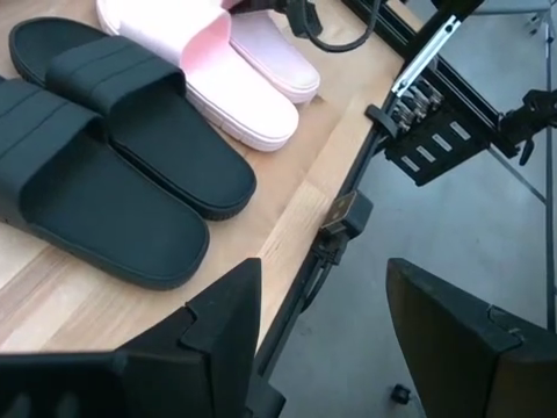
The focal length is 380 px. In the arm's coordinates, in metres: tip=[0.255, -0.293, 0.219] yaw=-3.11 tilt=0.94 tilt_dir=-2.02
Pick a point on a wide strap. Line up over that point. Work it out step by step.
Wide strap: pixel (4, 135)
Going straight down, the gripper lands at: (151, 349)
Offset right in the picture ≈ -0.122 m
Offset up in the picture ≈ 0.119 m
Picture right, in the arm's axes = (cos(yaw), sin(yaw)) = (cos(-3.11), sin(-3.11)) = (-1.000, -0.032)
Picture up, in the arm's axes = (-sin(yaw), cos(yaw)) = (0.032, -1.000)
Move = offset right × picture right + offset up × picture up = -0.122 × (-1.000, -0.032) + 0.119 × (0.032, -1.000) = (0.126, -0.115) m
Target = tip + move = (0.255, -0.293) + (0.126, -0.115) = (0.381, -0.408) m
Length of the move = √(0.126² + (-0.115)²) = 0.171 m
Already lined up (within 0.02 m)? 0.171 ≥ 0.02, so no
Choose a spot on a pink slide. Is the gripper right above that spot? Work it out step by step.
Pink slide: pixel (181, 28)
Going straight down, the gripper lands at: (151, 349)
Offset right in the picture ≈ -0.028 m, after correcting for the viewing angle (in raw pixels, the point is right of the landing spot)
Offset up in the picture ≈ 0.281 m
Picture right, in the arm's axes = (cos(yaw), sin(yaw)) = (cos(-3.11), sin(-3.11)) = (-1.000, -0.032)
Picture up, in the arm's axes = (-sin(yaw), cos(yaw)) = (0.032, -1.000)
Move = offset right × picture right + offset up × picture up = -0.028 × (-1.000, -0.032) + 0.281 × (0.032, -1.000) = (0.037, -0.280) m
Target = tip + move = (0.255, -0.293) + (0.037, -0.280) = (0.292, -0.573) m
Length of the move = √(0.037² + (-0.280)²) = 0.282 m
Lined up (within 0.02 m)? 0.282 ≥ 0.02, so no
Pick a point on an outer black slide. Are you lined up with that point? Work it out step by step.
Outer black slide: pixel (19, 157)
Going straight down, the gripper lands at: (151, 349)
Offset right in the picture ≈ -0.110 m
Offset up in the picture ≈ 0.105 m
Picture right, in the arm's axes = (cos(yaw), sin(yaw)) = (cos(-3.11), sin(-3.11)) = (-1.000, -0.032)
Picture up, in the arm's axes = (-sin(yaw), cos(yaw)) = (0.032, -1.000)
Move = offset right × picture right + offset up × picture up = -0.110 × (-1.000, -0.032) + 0.105 × (0.032, -1.000) = (0.113, -0.101) m
Target = tip + move = (0.255, -0.293) + (0.113, -0.101) = (0.368, -0.394) m
Length of the move = √(0.113² + (-0.101)²) = 0.152 m
Lined up (within 0.02 m)? 0.152 ≥ 0.02, so no
